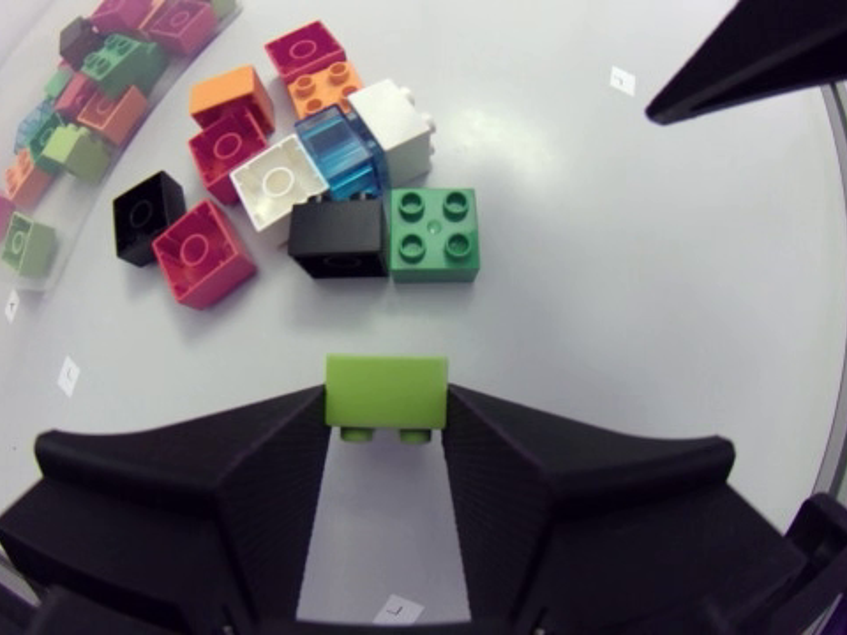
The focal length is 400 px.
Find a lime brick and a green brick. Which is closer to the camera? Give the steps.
Lime brick: at (387, 385), depth ≈ 10.3 cm
Green brick: at (433, 235), depth ≈ 14.0 cm
Compare the depths: 10.3 < 14.0
Answer: lime brick
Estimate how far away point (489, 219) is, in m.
0.159
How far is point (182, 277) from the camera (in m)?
0.150
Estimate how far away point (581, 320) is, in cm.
14.7
